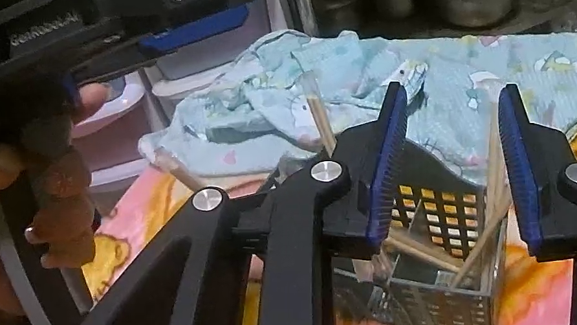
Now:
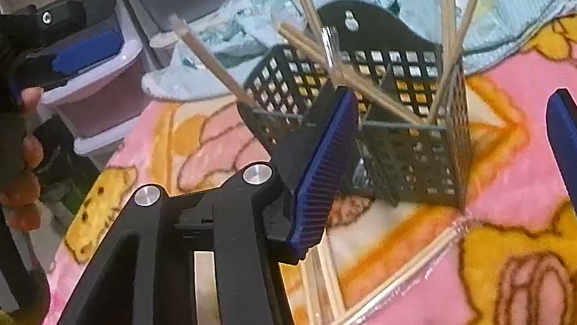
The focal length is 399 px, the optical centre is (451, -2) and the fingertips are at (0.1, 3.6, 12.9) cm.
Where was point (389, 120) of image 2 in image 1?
[419, 276]
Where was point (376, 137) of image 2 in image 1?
[402, 288]
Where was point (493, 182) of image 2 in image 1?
[527, 316]
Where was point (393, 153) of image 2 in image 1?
[418, 295]
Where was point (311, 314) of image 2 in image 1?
out of view
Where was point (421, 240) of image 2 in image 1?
out of view
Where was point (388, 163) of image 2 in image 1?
[410, 301]
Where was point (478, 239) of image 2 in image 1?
out of view
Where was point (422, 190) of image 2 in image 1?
[448, 321]
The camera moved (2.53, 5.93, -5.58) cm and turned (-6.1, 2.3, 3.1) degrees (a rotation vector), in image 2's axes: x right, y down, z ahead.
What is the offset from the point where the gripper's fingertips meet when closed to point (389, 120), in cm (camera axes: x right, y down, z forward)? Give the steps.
Same point in image 1: (419, 276)
Lens distortion: too large to triangulate
Depth by eye: about 29.4 cm
Right of the camera: about -4.8 cm
Down from the camera: about 9.4 cm
Offset = (right, down, depth) - fingertips = (-4.8, 9.4, 29.4) - (0.1, 3.6, 12.9) = (-4.9, 5.8, 16.5) cm
Would the fingertips close on that exact spot? no
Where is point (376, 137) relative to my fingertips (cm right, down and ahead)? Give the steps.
Same point in image 1: (402, 288)
Lens distortion: too large to triangulate
Depth by eye: about 26.3 cm
Right of the camera: about -5.3 cm
Down from the camera: about 9.7 cm
Offset = (right, down, depth) - fingertips = (-5.3, 9.7, 26.3) - (0.1, 3.6, 12.9) = (-5.4, 6.1, 13.4) cm
Would the fingertips close on that exact spot? no
